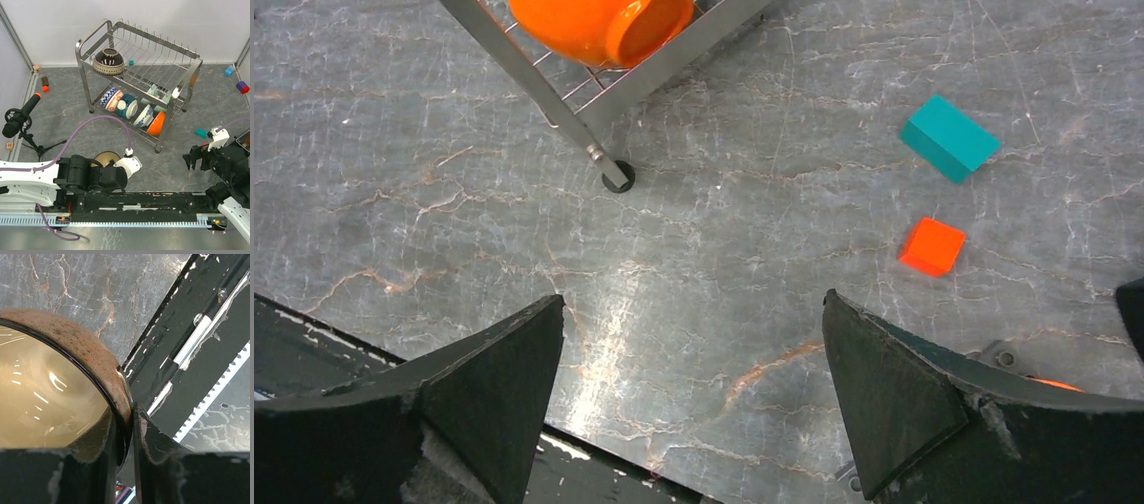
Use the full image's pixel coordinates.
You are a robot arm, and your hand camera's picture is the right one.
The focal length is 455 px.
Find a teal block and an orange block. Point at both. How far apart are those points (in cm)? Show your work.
Teal block: at (950, 137), depth: about 27.2 cm
Orange block: at (933, 247), depth: about 26.2 cm
Difference in the image plane: about 6.9 cm
Depth difference = 27.2 - 26.2 = 1.0 cm
Straight-line distance = sqrt(difference in the image plane^2 + depth difference^2) = sqrt(6.9^2 + 1.0^2) = 7.0 cm
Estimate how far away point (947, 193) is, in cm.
29.0
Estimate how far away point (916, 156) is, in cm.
29.8
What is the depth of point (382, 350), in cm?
34.6
